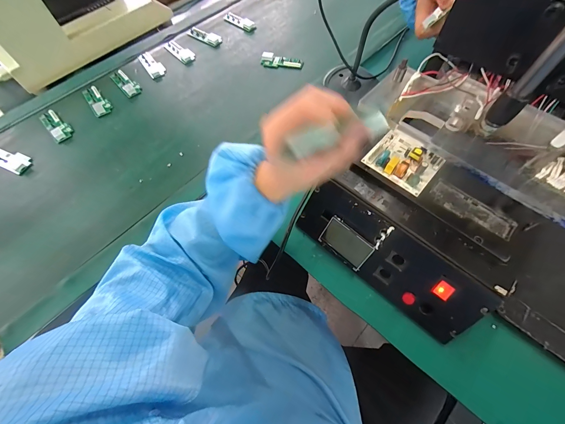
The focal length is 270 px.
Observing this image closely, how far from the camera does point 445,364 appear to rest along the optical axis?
0.345 meters

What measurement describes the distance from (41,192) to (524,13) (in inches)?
28.02

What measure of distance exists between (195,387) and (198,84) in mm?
612

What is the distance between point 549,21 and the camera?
22.4 cm

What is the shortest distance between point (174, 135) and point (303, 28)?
1.597ft

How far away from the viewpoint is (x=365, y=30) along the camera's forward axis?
460 mm

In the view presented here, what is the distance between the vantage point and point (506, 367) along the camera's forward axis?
1.112ft

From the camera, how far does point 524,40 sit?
24.3 cm

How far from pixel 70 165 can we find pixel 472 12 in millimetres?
652

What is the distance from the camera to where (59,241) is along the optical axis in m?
0.430

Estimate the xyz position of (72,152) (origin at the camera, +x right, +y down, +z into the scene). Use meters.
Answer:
(-0.413, -0.118, 0.521)

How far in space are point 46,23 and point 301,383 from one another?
3.077ft

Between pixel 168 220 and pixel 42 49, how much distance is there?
0.619 metres

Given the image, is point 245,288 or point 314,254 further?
point 245,288

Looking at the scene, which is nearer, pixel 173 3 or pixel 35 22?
pixel 35 22

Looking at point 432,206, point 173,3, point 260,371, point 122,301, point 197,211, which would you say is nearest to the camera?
point 122,301

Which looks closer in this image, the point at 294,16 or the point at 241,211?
the point at 241,211

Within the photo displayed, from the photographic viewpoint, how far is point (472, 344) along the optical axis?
0.350 metres

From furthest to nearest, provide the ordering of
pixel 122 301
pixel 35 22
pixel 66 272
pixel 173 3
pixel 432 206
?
pixel 173 3
pixel 35 22
pixel 66 272
pixel 432 206
pixel 122 301

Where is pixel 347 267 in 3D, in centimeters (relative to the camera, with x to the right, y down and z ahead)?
(9.7, 8.3, 39.7)

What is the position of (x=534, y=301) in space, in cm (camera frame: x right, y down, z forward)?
(34.8, 12.4, 36.6)

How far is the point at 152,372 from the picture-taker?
0.654ft

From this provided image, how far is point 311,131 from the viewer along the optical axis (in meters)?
0.198
